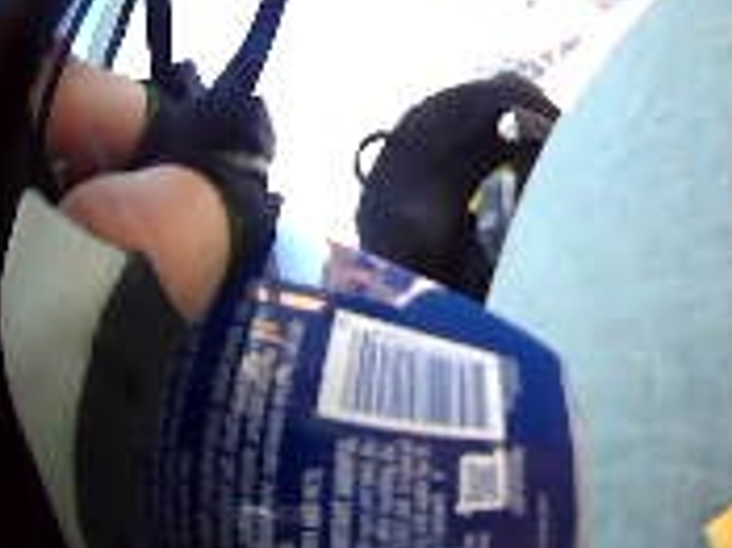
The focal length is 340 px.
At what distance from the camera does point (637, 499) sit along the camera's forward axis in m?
0.097

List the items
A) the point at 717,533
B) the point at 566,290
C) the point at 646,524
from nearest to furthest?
the point at 717,533 → the point at 646,524 → the point at 566,290

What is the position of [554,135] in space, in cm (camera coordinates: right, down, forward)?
(16.8, -13.5, 27.3)

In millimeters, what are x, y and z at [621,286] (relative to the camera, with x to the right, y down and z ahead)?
(135, 9, 148)

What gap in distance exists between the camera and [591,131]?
21.5 centimetres

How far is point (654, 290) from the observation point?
12.5 centimetres

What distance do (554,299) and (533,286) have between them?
0.030m

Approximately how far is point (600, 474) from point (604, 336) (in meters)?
0.077

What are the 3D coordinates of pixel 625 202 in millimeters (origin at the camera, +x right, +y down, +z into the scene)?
(152, -44, 160)

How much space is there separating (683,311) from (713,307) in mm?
16

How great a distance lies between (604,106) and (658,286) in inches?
6.95

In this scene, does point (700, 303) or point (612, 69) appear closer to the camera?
point (700, 303)

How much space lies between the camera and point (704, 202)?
104 mm

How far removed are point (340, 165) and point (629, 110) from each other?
1.785 m

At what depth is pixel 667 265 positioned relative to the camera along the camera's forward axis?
0.394 ft

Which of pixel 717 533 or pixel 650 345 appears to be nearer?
pixel 717 533

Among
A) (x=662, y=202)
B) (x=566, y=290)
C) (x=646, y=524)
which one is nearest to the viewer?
(x=646, y=524)

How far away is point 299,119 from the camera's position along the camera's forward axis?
1.925 m

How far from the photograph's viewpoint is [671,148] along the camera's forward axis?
131 millimetres

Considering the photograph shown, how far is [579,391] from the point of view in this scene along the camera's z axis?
6.13 inches

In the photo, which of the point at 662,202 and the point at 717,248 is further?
the point at 662,202

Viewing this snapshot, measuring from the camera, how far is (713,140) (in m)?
0.102

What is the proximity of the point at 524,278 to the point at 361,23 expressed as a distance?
196.7 centimetres
